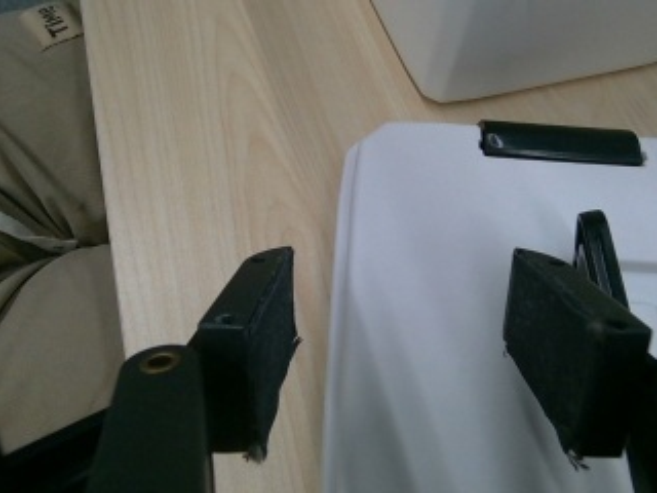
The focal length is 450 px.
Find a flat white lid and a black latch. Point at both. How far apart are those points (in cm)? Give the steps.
Flat white lid: pixel (436, 235), depth ≈ 16.3 cm
Black latch: pixel (561, 140), depth ≈ 18.2 cm
Offset across the image ≈ 6.7 cm
Depth offset = 18.2 - 16.3 = 1.9 cm
Total distance = √(offset across the image² + depth offset²) = √(6.7² + 1.9²) = 7.0 cm
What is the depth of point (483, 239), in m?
0.163
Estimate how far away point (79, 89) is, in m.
0.318
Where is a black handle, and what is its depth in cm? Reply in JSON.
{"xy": [592, 251], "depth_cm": 11.8}
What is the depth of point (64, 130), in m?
0.316
